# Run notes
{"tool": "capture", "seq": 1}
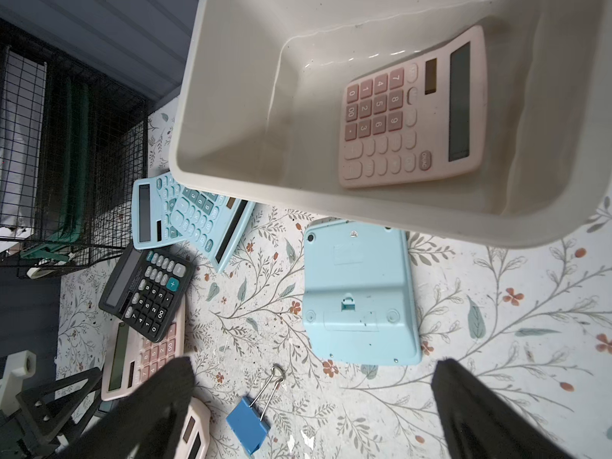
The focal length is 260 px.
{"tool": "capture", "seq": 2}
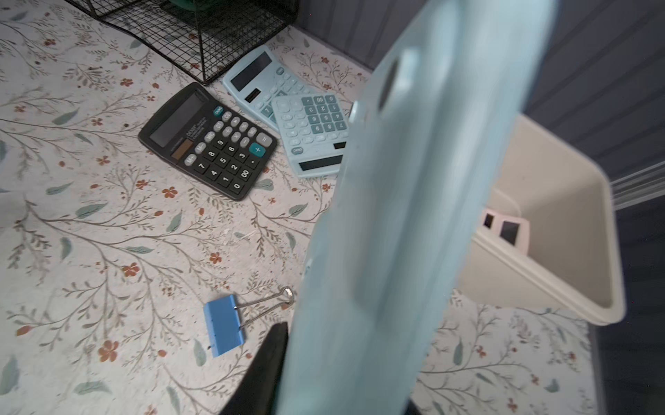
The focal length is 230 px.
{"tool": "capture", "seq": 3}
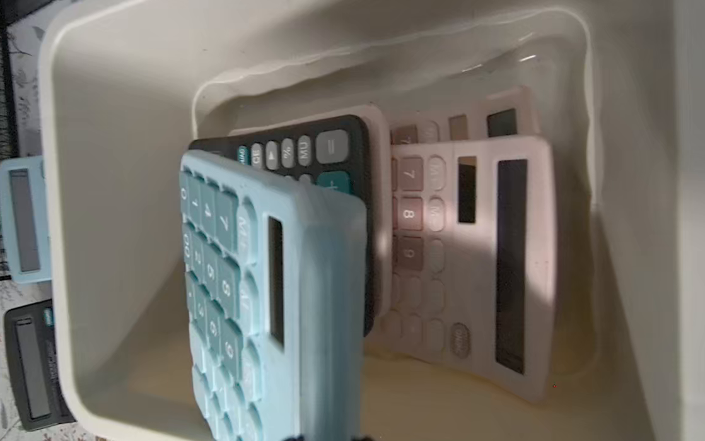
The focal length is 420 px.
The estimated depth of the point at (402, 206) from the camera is 24.4 centimetres.
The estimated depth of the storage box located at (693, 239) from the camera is 12.6 centimetres.
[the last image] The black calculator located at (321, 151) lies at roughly 24.5 centimetres from the camera.
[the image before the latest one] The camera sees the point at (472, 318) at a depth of 34.2 centimetres.
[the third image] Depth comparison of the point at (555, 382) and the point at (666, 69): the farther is the point at (555, 382).
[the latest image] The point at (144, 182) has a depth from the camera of 26.7 centimetres.
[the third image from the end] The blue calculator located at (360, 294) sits 26.2 centimetres from the camera.
